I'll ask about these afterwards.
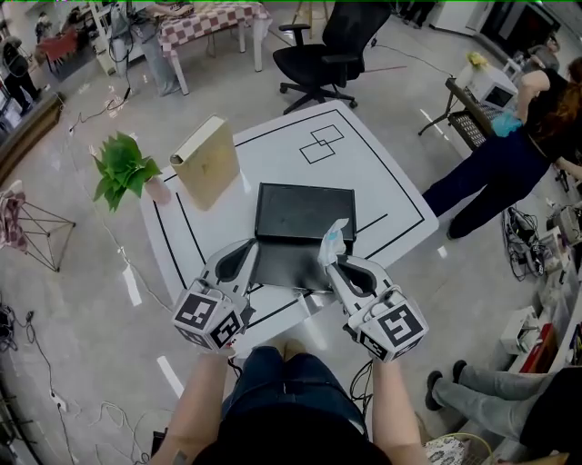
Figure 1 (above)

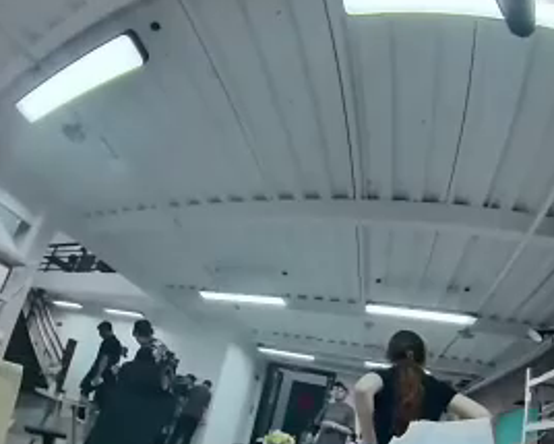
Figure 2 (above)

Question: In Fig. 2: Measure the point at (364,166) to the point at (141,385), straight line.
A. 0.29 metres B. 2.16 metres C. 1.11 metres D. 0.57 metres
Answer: B

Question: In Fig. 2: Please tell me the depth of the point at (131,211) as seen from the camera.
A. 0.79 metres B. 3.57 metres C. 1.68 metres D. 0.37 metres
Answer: B

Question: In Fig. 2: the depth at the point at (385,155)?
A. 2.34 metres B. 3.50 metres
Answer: A

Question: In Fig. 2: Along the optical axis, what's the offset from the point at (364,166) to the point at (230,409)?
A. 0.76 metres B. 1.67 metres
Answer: B

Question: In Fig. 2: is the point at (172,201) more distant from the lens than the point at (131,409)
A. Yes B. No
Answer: A

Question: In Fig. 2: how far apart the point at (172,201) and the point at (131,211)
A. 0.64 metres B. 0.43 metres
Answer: A

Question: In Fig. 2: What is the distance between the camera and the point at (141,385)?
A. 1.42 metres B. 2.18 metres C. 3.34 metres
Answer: A

